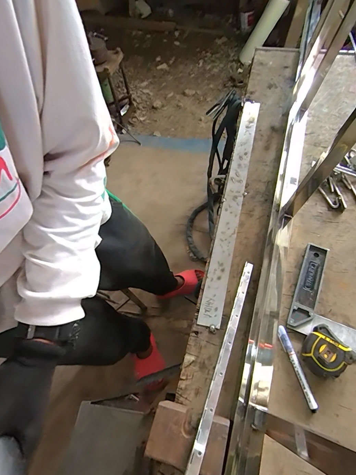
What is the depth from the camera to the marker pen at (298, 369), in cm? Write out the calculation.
Opposite edges: (278, 326), (316, 412)
Physical size across the line of sight: about 16.4 cm
Apparent size = sqrt((316 - 278)^2 + (412 - 326)^2) = 94 px
Focal length: about 250 px
Depth = focal length * physical size / apparent size = 250 * 16.4 / 94 = 43.6 cm
